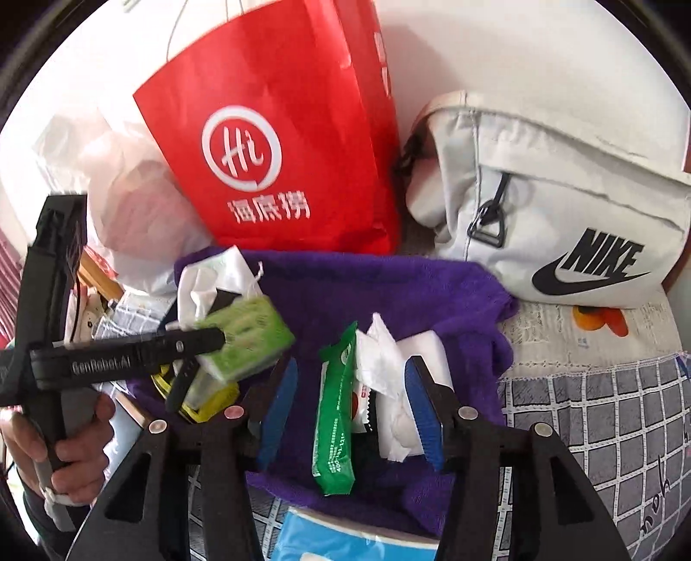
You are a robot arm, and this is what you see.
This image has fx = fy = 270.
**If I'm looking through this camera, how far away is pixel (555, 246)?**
6.4 inches.

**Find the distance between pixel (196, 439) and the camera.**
2.4 inches.

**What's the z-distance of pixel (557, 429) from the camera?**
5.5 inches.

